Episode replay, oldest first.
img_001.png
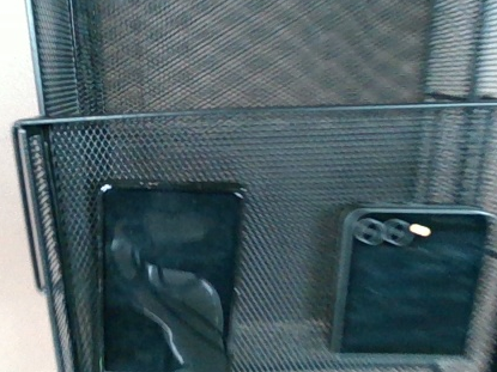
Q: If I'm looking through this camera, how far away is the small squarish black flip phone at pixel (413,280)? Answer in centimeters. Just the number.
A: 23
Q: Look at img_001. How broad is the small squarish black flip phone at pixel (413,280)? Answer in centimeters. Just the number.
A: 7
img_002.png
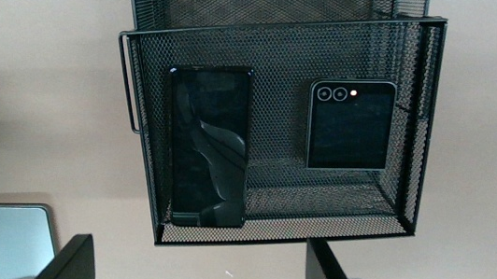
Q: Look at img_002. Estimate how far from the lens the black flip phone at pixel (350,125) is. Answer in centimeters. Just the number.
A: 31
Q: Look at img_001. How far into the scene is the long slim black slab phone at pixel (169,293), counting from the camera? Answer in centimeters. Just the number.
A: 24
